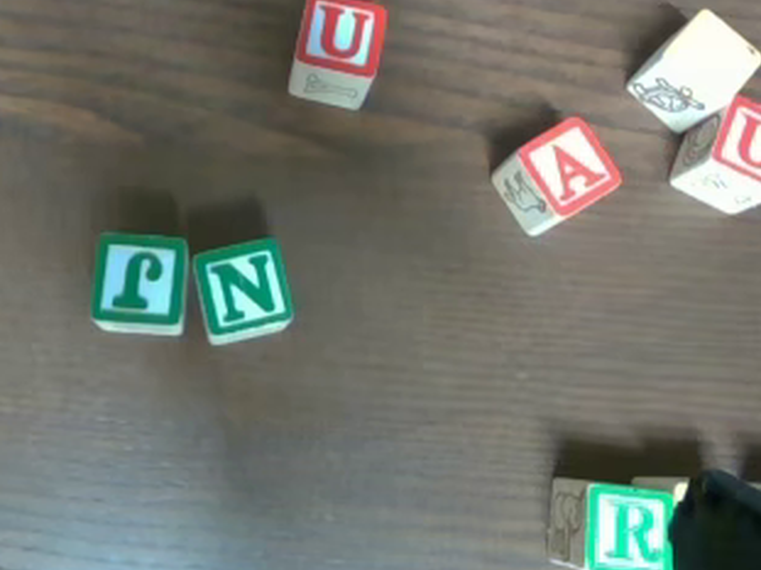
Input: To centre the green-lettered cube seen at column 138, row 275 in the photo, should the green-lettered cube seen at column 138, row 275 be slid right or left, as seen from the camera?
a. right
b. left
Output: a.
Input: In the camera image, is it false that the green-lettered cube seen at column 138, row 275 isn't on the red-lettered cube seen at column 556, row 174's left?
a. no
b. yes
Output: b.
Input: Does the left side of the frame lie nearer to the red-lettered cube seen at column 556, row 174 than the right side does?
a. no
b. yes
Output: a.
